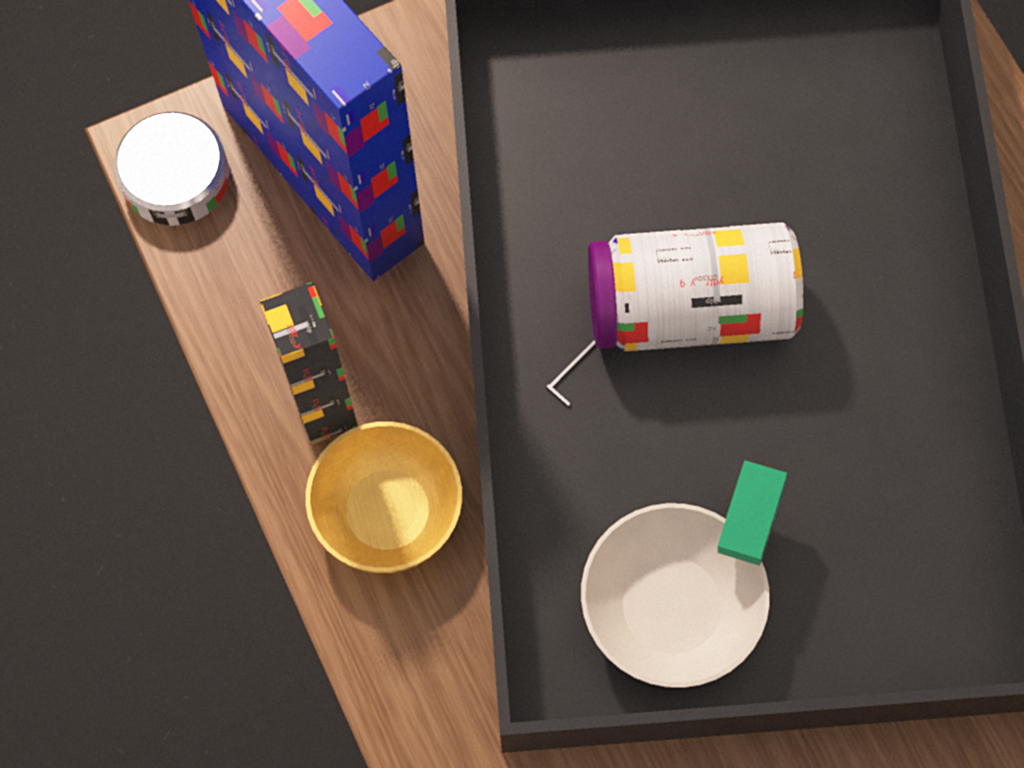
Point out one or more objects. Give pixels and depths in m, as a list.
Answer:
- bowl (672, 597): 1.427 m

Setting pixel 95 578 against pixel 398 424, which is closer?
pixel 398 424

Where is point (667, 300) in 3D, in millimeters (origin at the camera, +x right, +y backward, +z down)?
(112, -1423, -60)

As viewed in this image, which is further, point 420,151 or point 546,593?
point 420,151

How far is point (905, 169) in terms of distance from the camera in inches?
60.76

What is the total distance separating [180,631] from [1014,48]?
4.131 feet

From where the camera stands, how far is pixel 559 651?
1419 mm

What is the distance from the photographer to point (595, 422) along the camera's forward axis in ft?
4.844

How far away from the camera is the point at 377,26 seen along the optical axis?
1.595 m

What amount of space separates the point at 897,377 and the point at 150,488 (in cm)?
110.5

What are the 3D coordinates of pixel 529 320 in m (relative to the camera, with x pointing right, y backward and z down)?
(0.013, -1.505, -0.048)

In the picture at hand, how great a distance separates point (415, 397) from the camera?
4.882 ft

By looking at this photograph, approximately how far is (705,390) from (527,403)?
13.4 centimetres

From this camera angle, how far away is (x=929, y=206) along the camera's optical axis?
1.533 meters

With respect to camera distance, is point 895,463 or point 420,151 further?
point 420,151

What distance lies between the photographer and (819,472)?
4.795 feet

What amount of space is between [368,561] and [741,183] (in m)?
0.416

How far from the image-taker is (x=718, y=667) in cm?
138.4
